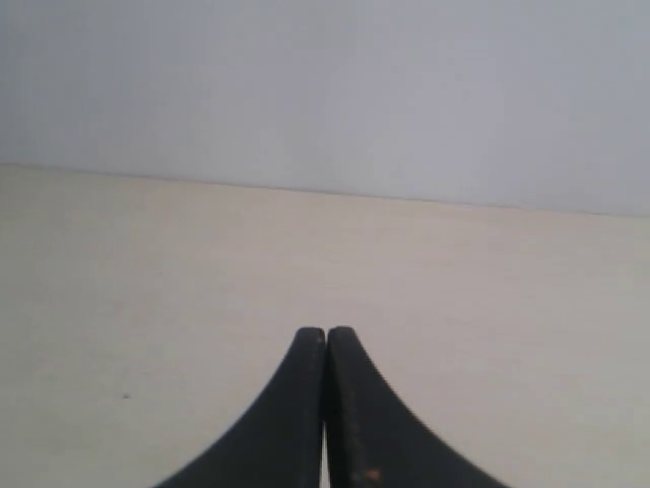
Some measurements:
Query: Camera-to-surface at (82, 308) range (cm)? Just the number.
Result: 52.9
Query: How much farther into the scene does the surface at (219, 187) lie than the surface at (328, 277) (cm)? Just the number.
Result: 17.9
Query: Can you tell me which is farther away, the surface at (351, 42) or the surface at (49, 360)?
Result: surface at (351, 42)
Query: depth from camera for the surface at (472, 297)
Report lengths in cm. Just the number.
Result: 50.4
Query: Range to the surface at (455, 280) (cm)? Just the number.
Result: 52.7
